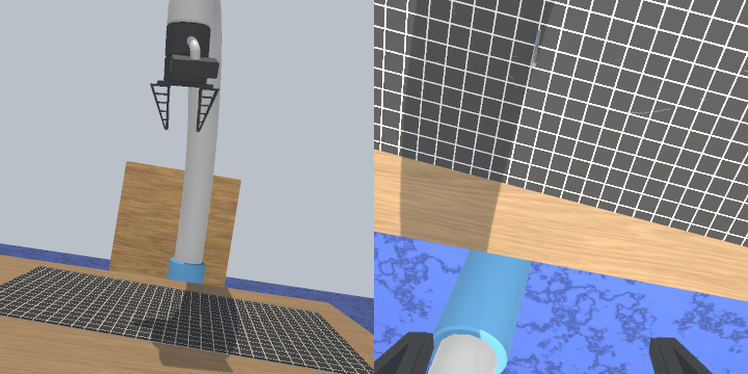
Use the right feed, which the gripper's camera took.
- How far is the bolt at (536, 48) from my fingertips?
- Around 29.0 centimeters.
